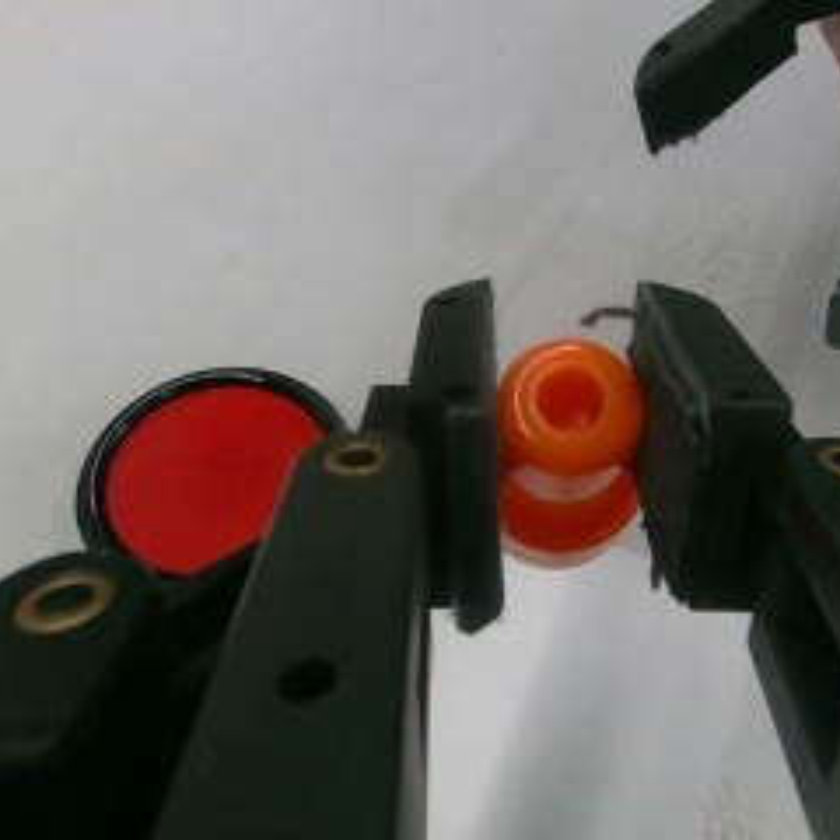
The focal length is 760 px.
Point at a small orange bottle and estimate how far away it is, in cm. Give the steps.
Location: (568, 400)
Opposite edges: (570, 341), (570, 565)
Span in pixels = 565 − 341 = 224 px
Actual span ≈ 3.4 cm
Distance from the camera = focal length × actual span / span in pixels = 760 × 3.4 / 224 = 11.5 cm
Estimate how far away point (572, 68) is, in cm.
33.4
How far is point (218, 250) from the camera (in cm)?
25.2
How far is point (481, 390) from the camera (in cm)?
8.6
